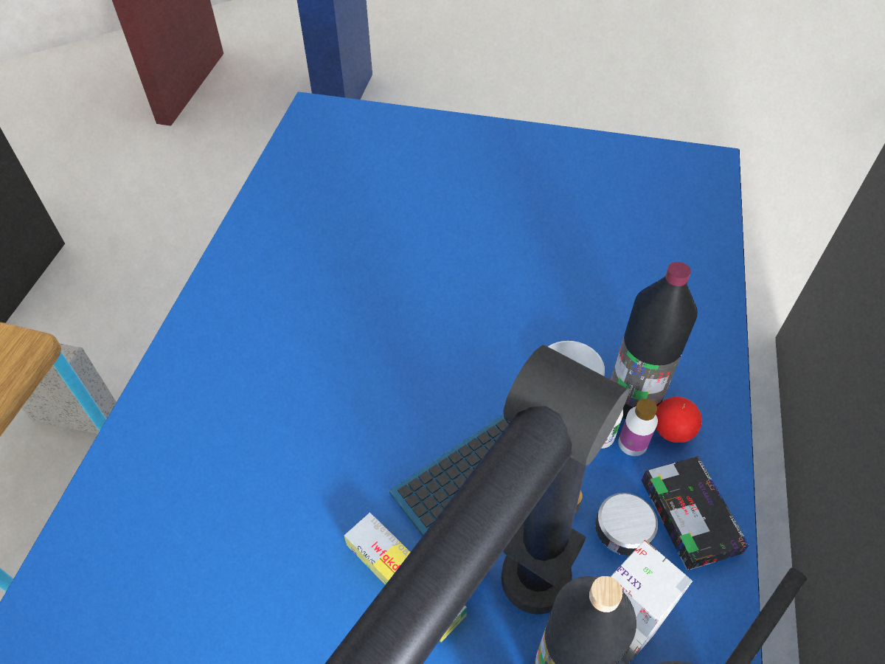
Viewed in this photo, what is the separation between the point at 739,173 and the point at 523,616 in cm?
106.4

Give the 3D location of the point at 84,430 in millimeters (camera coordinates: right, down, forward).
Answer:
(-914, 251, 1903)

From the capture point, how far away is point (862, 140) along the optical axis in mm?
2646

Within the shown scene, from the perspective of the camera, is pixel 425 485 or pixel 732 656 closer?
pixel 732 656

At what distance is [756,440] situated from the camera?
6.203 ft

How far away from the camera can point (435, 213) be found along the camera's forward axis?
1517 mm

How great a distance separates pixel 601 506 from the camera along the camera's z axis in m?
1.082

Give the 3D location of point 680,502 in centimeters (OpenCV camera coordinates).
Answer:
(34.7, 24.8, 108.6)

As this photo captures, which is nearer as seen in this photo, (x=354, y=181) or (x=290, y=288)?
(x=290, y=288)

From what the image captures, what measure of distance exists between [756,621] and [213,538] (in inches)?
29.14

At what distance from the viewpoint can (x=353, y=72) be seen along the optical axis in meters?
2.667

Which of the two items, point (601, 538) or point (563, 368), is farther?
point (601, 538)

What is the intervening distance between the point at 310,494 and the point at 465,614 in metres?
0.294

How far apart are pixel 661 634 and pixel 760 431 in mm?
1054

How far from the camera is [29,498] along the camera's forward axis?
70.70 inches

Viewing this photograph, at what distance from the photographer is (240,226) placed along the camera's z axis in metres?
1.494

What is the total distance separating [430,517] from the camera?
42.86 inches
